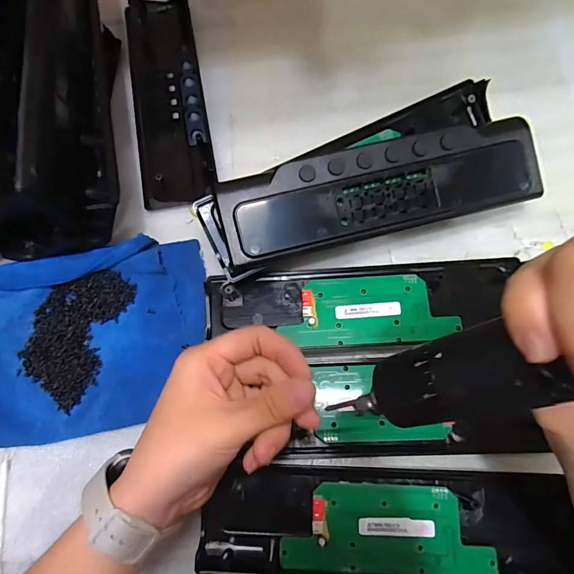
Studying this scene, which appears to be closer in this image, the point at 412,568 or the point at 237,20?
the point at 412,568

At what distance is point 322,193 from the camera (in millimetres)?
298

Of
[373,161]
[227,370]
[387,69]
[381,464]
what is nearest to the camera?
[227,370]

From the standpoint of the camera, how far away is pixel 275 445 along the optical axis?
211mm

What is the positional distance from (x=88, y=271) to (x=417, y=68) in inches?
14.02

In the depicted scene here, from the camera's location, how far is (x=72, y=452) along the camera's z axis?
0.933 ft

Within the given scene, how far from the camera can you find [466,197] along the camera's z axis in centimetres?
31.1

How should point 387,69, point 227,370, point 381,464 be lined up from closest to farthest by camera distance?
point 227,370, point 381,464, point 387,69

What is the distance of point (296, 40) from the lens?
16.69 inches

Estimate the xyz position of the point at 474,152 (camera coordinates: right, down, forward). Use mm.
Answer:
(136, -96, 314)

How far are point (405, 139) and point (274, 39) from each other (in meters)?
0.206

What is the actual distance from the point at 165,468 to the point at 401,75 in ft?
1.310

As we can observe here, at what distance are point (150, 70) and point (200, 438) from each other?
0.366m

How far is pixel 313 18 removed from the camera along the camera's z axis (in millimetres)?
431

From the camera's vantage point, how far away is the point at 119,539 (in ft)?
0.623

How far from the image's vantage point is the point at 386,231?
306 mm

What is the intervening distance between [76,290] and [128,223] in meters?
0.075

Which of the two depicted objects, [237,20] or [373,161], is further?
[237,20]

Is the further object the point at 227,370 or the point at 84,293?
the point at 84,293

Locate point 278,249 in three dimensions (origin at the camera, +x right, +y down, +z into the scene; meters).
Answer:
(-0.007, -0.025, 0.287)

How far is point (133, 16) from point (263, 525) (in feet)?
1.622

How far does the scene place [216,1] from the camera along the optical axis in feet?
1.458

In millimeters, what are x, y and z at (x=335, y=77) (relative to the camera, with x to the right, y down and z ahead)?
(44, -199, 409)
